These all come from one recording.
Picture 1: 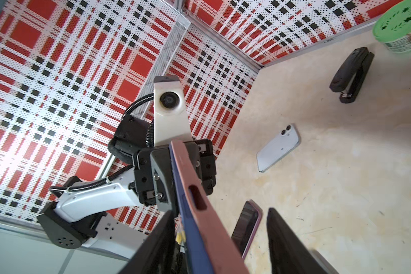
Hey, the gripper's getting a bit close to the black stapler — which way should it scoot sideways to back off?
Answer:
Left
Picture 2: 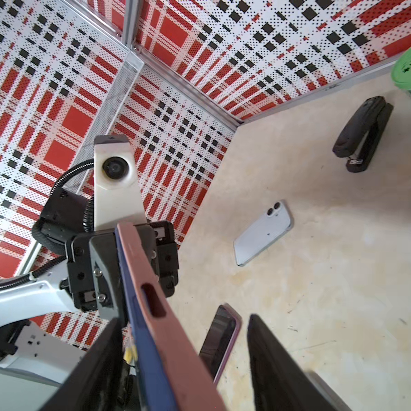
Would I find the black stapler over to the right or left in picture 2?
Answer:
Right
